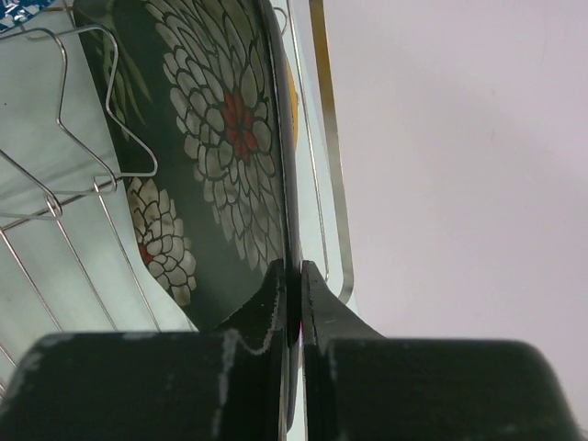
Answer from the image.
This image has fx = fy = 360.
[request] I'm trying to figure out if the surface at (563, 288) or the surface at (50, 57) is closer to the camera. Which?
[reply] the surface at (50, 57)
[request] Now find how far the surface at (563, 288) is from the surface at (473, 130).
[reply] 24.9 centimeters
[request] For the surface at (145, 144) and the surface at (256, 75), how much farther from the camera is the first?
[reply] 8.7 centimeters
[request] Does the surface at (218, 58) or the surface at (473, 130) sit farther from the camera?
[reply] the surface at (473, 130)
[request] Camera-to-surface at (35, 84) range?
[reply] 23.6 centimeters
